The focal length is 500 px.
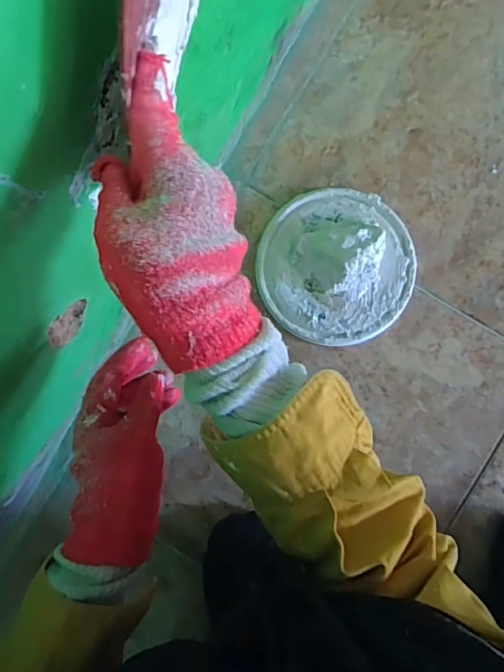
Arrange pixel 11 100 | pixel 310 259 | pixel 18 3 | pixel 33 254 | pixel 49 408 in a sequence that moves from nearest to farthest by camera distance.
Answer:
pixel 18 3 < pixel 11 100 < pixel 33 254 < pixel 49 408 < pixel 310 259

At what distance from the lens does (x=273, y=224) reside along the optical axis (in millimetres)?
571

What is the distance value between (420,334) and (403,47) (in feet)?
1.10

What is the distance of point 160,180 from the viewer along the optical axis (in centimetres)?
23.9

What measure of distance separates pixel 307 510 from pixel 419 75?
0.52 m

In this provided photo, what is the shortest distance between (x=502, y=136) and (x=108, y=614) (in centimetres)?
61.4

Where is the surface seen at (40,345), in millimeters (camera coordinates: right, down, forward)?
(-168, 7, 393)

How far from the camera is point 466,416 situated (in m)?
0.55

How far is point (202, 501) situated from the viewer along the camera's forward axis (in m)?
0.57

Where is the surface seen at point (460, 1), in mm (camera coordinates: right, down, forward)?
(244, -392, 580)

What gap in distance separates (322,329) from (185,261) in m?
0.33

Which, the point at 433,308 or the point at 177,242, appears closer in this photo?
the point at 177,242

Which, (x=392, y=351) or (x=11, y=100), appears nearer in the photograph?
(x=11, y=100)

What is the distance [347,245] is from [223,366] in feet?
0.96

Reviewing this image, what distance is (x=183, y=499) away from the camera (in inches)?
22.66

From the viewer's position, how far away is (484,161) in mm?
569

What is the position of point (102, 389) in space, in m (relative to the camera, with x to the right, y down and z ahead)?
(-0.110, 0.039, 0.366)

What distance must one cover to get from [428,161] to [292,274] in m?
0.20

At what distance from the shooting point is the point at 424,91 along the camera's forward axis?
0.58 meters

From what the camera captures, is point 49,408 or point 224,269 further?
point 49,408

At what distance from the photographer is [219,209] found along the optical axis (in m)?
0.26

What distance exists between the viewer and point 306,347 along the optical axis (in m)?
0.57

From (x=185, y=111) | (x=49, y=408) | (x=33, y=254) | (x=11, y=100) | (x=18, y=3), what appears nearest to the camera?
(x=18, y=3)
